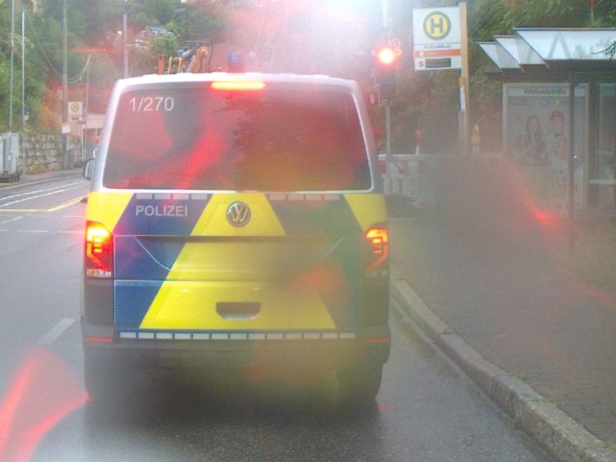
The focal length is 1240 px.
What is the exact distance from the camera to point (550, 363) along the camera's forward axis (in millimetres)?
8626

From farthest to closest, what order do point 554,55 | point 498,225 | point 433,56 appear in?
point 498,225
point 433,56
point 554,55

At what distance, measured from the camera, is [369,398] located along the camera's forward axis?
304 inches

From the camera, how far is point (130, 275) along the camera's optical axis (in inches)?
276

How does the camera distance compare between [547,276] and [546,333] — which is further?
[547,276]

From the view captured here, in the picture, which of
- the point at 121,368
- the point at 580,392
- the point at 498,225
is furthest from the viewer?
the point at 498,225

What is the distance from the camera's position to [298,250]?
706 cm

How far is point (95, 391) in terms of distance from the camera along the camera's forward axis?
700 centimetres

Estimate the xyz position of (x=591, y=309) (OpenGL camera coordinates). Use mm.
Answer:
(2478, -650, -11219)

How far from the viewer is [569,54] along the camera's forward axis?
590 inches

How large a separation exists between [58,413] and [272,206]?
1.64 m

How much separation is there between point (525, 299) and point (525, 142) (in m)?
7.83

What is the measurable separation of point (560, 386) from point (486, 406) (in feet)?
1.48

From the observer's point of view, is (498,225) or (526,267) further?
(498,225)

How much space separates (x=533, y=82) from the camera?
1927 centimetres

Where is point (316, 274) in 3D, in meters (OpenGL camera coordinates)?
(0.04, -0.23, -7.06)

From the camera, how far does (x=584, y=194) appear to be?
1945 centimetres

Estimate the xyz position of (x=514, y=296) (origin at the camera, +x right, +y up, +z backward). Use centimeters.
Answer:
(197, -59, -1220)

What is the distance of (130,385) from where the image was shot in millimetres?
7029

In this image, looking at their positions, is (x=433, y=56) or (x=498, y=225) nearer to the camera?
(x=433, y=56)

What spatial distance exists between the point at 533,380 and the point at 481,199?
15.6 meters

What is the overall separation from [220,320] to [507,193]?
505 inches

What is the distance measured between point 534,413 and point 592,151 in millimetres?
12832
